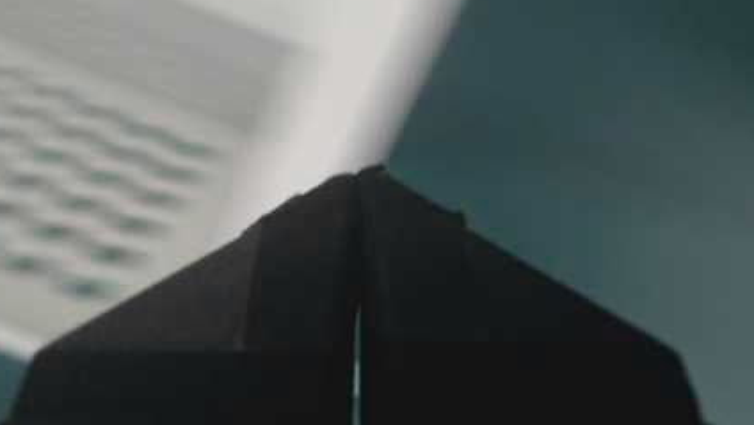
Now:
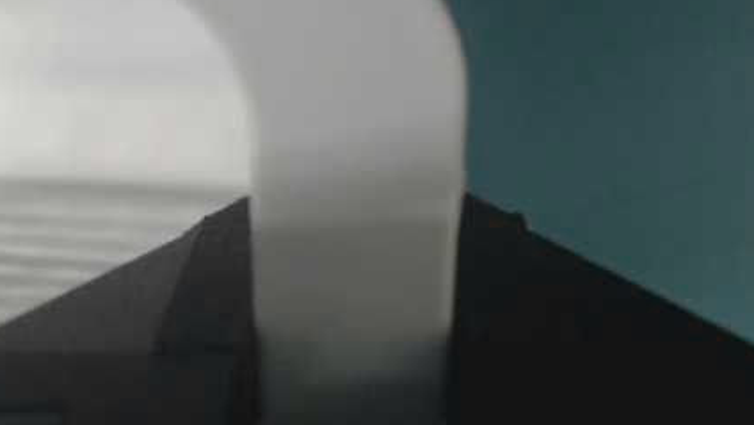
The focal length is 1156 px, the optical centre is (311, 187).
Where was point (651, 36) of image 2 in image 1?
[526, 14]
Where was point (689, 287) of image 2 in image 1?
[490, 179]
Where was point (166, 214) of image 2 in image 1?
[192, 10]
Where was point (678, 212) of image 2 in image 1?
[501, 129]
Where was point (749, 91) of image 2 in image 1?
[568, 69]
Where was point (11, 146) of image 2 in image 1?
out of view
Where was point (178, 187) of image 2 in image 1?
out of view
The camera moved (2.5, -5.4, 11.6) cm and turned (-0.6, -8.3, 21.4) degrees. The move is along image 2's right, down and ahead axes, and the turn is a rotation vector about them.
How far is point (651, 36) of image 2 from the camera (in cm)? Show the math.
Same point in image 1: (526, 14)
Lens distortion: small
Without the rotation = (526, 14) rotated by (0.6, 8.3, -21.4) degrees = (617, -105)
Disparity in y = -105 − 36 = -141 px
Pixels from centre = -105 − 187 = -292 px
Depth = (focal length × move down − pixels from centre × move ahead) / disparity = (1156 × (-5.4) − (-292) × 11.6) / (-141) = (-6242.4 − (-3387.2)) / (-141) = -2855.2 / (-141) = 20.2 cm
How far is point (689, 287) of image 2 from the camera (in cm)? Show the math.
Same point in image 1: (490, 179)
Lens distortion: small
Without the rotation = (490, 179) rotated by (0.6, 8.3, -21.4) degrees = (645, 68)
Disparity in y = 68 − 287 = -219 px
Pixels from centre = 68 − 187 = -119 px
Depth = (focal length × move down − pixels from centre × move ahead) / disparity = (1156 × (-5.4) − (-119) × 11.6) / (-219) = (-6242.4 − (-1380.4)) / (-219) = -4862 / (-219) = 22.2 cm
